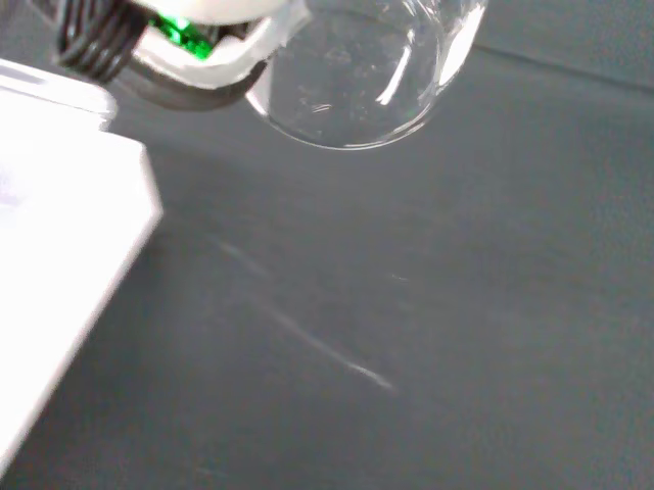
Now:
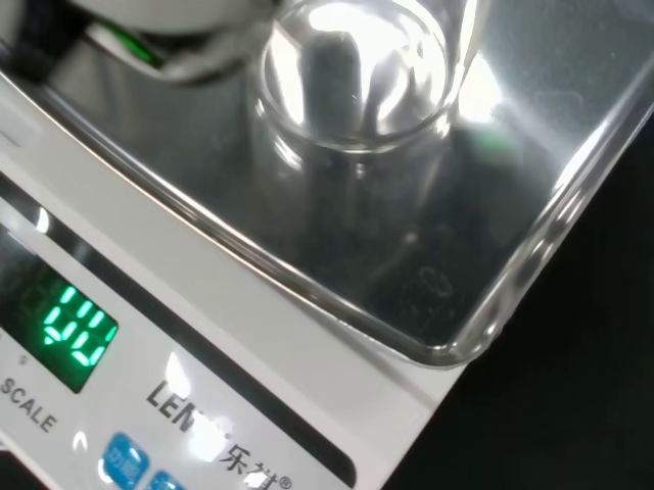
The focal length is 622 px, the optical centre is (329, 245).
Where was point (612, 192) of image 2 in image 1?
[137, 280]
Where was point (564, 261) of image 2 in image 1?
[98, 344]
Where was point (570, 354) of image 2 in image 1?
[103, 418]
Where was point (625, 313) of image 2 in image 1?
[150, 371]
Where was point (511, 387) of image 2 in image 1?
[51, 462]
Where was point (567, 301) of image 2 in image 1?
[100, 376]
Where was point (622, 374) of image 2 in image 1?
[149, 421]
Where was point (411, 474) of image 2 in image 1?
out of view
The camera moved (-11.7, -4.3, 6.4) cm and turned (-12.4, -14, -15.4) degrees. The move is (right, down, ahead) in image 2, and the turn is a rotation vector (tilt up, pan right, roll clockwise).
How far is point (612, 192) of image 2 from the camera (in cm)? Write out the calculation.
Match in image 1: (137, 280)
Lens distortion: small
Corrected for the turn = (137, 280) rotated by (12.4, 14, 15.4) degrees = (307, 116)
Disparity in x = 307 - 612 = -305 px
Pixels from centre = 307 - 329 = -22 px
Depth = (focal length * move right - pixels from centre * move ahead) / disparity = (622 * (-11.7) - (-22) * 6.4) / (-305) = (-7277.4 - (-140.8)) / (-305) = -7136.6 / (-305) = 23.4 cm
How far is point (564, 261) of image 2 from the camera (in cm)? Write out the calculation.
Match in image 1: (98, 344)
Lens distortion: small
Corrected for the turn = (98, 344) rotated by (12.4, 14, 15.4) degrees = (260, 166)
Disparity in x = 260 - 564 = -304 px
Pixels from centre = 260 - 329 = -69 px
Depth = (focal length * move right - pixels from centre * move ahead) / disparity = (622 * (-11.7) - (-69) * 6.4) / (-304) = (-7277.4 - (-441.6)) / (-304) = -6835.8 / (-304) = 22.5 cm
